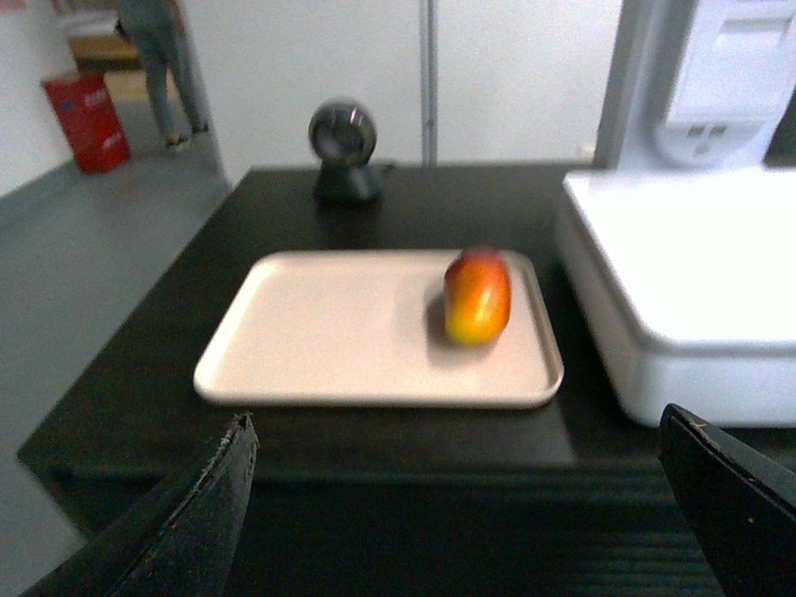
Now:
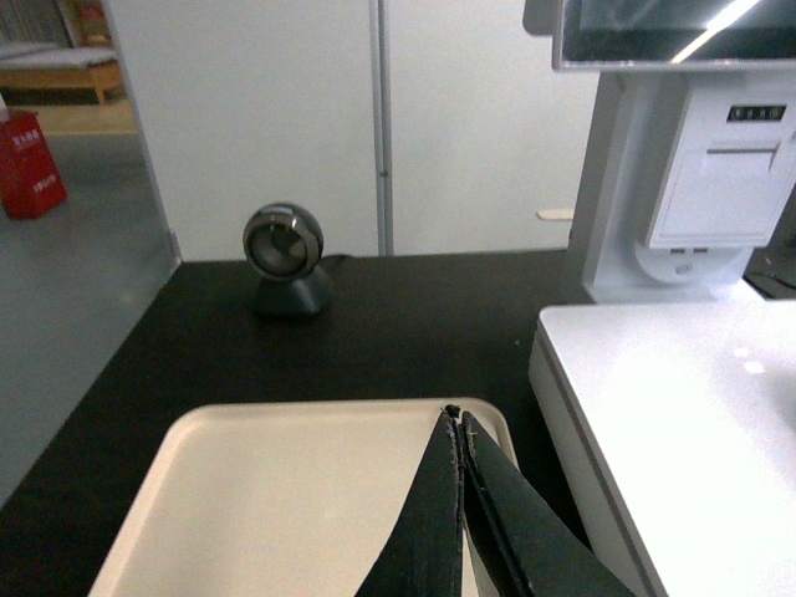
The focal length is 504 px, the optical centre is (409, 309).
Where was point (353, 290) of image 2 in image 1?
[401, 187]
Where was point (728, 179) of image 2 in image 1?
[742, 52]
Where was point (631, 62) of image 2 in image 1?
out of view
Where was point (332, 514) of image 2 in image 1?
[384, 326]
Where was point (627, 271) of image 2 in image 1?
[649, 154]
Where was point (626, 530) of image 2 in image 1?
[622, 300]
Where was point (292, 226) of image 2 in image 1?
[351, 119]
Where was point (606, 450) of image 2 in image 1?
[611, 253]
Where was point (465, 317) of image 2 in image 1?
[501, 206]
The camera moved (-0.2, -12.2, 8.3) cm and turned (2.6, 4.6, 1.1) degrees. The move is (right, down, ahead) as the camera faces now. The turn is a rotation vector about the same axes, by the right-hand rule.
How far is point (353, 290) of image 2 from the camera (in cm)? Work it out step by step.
In image 1: (401, 187)
Lens distortion: small
Without the rotation = (401, 187) rotated by (-2.6, -4.6, -1.1) degrees = (359, 211)
Shift in y = 211 - 290 = -79 px
Pixels from centre = 211 - 309 = -98 px
Depth = (focal length * move down - pixels from centre * move ahead) / shift = (504 * (-12.2) - (-98) * 8.3) / (-79) = (-6148.8 - (-813.4)) / (-79) = -5335.4 / (-79) = 67.5 cm
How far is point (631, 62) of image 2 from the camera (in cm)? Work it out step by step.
In image 1: out of view, so can't triangulate
Estimated depth: about 37.0 cm
